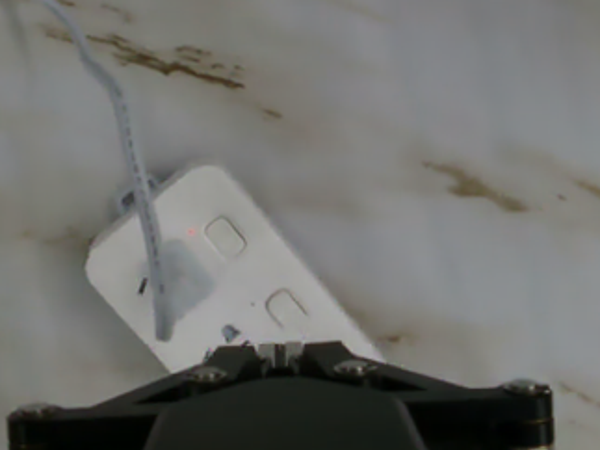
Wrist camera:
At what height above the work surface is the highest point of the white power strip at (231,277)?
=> About 0.031 m
